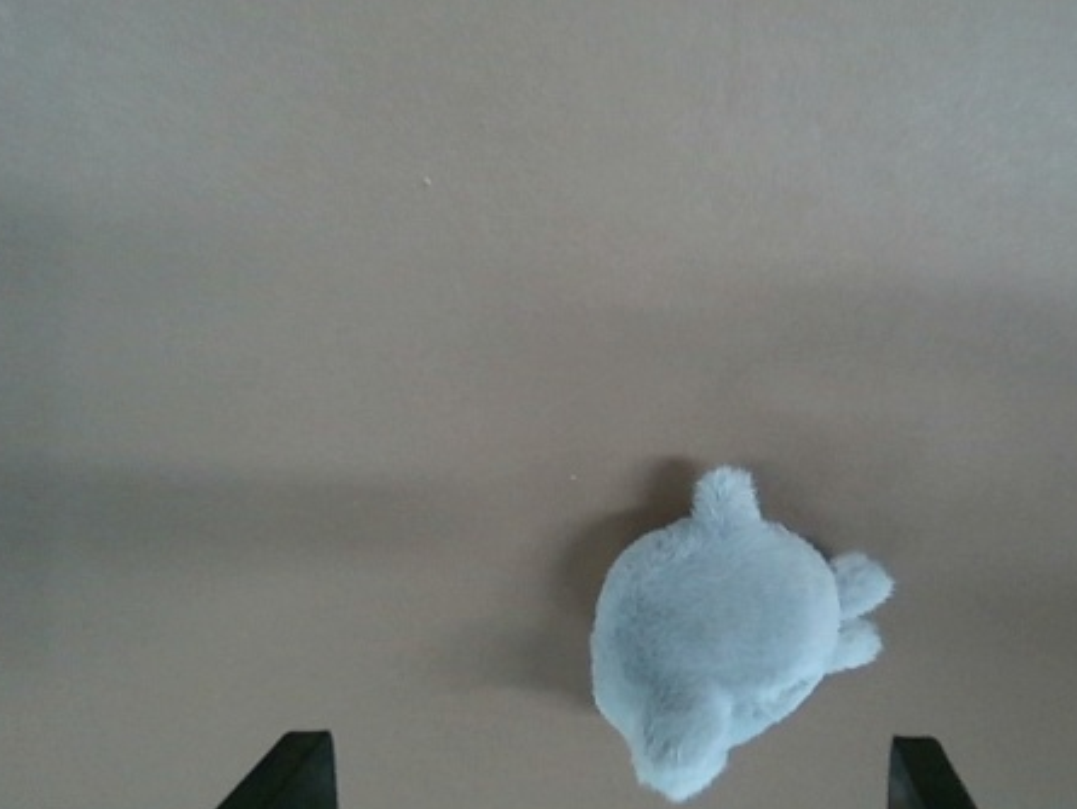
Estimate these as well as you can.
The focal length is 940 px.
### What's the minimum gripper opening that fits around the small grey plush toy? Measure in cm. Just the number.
9.2

